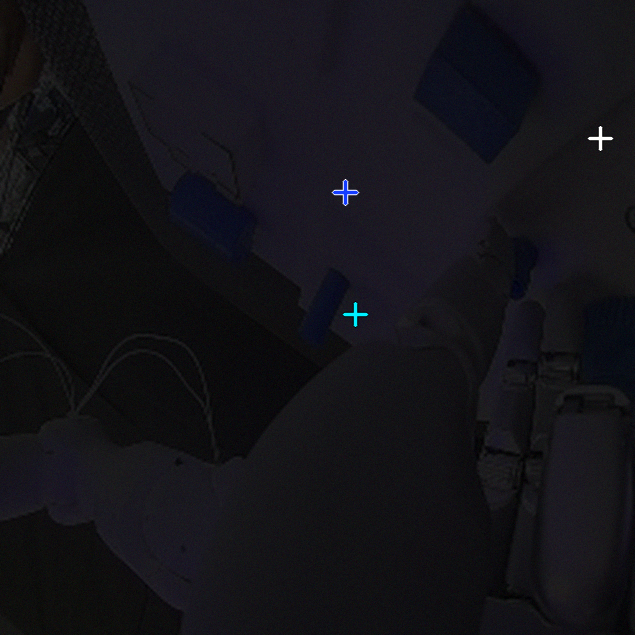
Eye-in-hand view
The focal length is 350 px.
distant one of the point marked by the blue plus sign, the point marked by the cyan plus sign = point marked by the cyan plus sign
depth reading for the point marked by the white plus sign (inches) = 2.5
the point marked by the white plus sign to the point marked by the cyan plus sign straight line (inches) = 7.7
